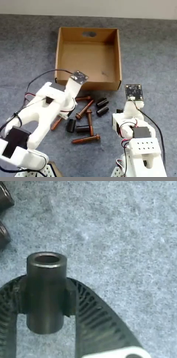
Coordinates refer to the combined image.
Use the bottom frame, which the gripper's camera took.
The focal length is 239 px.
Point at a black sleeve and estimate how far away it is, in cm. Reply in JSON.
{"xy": [44, 282], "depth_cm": 10.5}
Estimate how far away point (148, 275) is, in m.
0.143
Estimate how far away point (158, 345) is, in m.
0.140
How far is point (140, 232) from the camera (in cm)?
14.6
